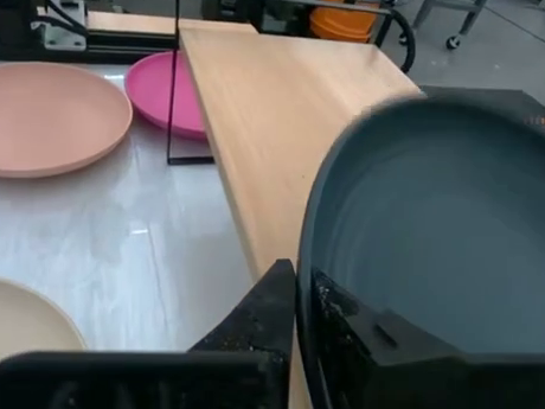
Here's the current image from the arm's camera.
Of the point at <168, 191> and the point at <295, 138>, the one nearer the lens is the point at <295, 138>.
Out of the point at <202, 117> and the point at <521, 61>, the one further from the camera is the point at <521, 61>.
The z-distance from the camera to the point at <255, 39> is 33 centimetres.
The scene depth at the point at <140, 25> is 60 centimetres.
Relative to the camera, the point at <229, 120> sits at a depth of 23 centimetres.
